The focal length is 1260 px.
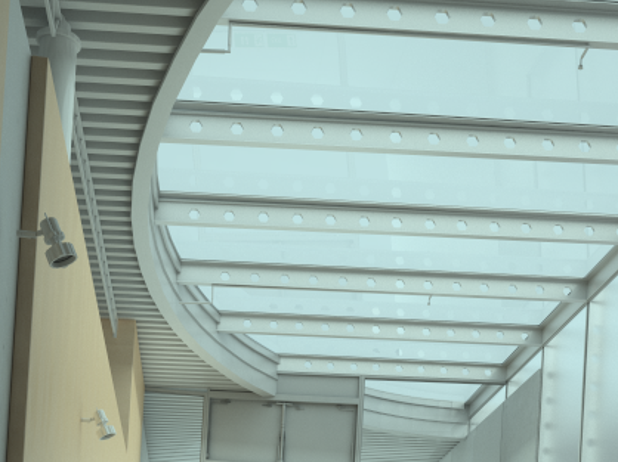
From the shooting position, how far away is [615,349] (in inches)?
502

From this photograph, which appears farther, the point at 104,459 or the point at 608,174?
the point at 608,174

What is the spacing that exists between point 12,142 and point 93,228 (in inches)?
205

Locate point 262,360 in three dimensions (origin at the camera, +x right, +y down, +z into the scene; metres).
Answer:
(-0.60, 1.55, 16.51)

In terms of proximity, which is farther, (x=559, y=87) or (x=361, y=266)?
(x=361, y=266)

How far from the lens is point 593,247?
13110 millimetres

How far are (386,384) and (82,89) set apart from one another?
28.5 ft

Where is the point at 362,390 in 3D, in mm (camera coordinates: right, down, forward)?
(690, 1948, 16858)

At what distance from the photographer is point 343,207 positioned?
12.2 m

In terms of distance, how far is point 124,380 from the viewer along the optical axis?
13.6 meters

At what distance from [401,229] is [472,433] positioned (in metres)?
5.47

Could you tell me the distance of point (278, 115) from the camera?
10.5 m

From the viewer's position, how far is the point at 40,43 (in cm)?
818

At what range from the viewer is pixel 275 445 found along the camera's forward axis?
16556 millimetres

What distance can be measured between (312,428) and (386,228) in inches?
205

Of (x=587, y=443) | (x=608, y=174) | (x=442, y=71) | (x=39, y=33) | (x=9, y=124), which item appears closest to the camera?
(x=9, y=124)

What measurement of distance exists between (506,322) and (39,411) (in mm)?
10127

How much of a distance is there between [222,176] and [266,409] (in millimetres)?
5724

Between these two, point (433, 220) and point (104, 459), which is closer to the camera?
point (104, 459)

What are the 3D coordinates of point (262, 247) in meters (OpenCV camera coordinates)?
(-0.46, 0.16, 13.20)

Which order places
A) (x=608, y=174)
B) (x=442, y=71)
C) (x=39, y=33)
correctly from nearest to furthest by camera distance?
(x=39, y=33)
(x=442, y=71)
(x=608, y=174)

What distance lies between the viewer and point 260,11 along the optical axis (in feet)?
29.0

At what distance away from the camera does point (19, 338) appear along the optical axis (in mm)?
5669
